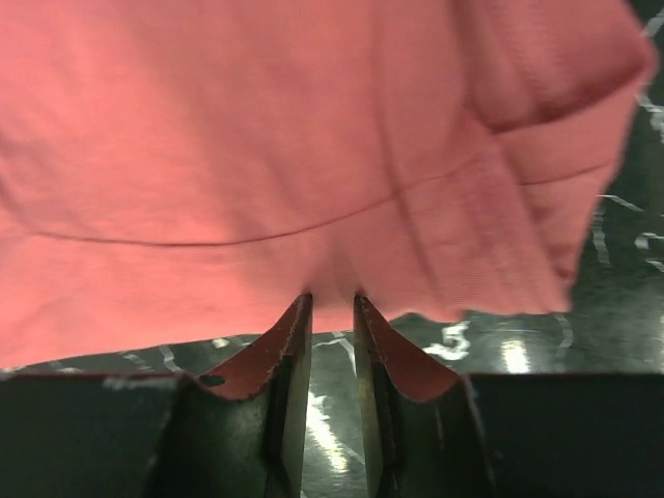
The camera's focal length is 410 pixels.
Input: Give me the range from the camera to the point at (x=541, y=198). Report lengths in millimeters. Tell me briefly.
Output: Relative to the camera, the point at (x=541, y=198) sits at a depth of 141 millimeters.
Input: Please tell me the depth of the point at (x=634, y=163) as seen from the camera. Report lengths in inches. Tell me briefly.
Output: The depth of the point at (x=634, y=163) is 5.4 inches.
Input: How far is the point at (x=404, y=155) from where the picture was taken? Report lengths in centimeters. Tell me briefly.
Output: The estimated depth of the point at (x=404, y=155) from the camera is 14.2 centimeters.
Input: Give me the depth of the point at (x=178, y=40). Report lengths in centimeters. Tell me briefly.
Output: From the lens, the point at (x=178, y=40) is about 13.5 centimeters away.
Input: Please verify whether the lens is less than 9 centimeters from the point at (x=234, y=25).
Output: nope
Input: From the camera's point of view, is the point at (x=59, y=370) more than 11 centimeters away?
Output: yep
